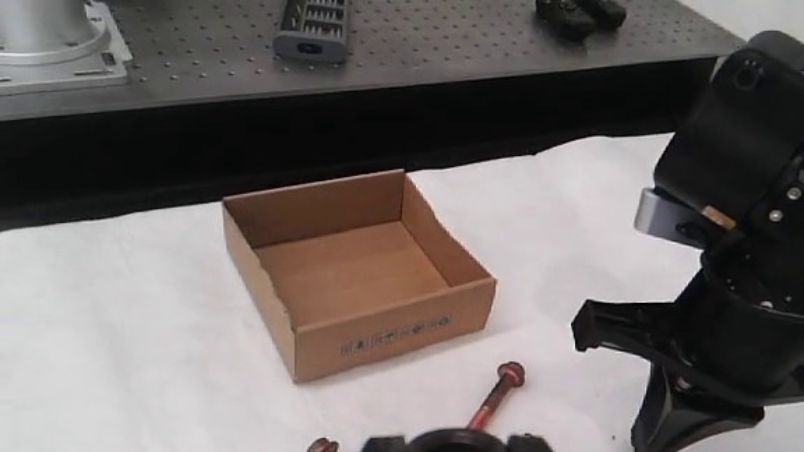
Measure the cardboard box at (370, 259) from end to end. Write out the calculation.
Physical size ~ 15.3 cm
Opposite edges: (250, 293), (451, 238)
Apparent size = sqrt((451 - 250)**2 + (293 - 238)**2) = 208 px
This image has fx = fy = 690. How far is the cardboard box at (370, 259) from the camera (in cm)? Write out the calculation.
Depth = focal length * physical size / apparent size = 690 * 15.3 / 208 = 50.8 cm
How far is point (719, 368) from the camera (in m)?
0.321
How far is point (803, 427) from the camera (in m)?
0.490
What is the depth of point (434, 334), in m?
0.475
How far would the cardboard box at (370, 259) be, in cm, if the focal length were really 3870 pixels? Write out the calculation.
Depth = focal length * physical size / apparent size = 3870 * 15.3 / 208 = 284.7 cm
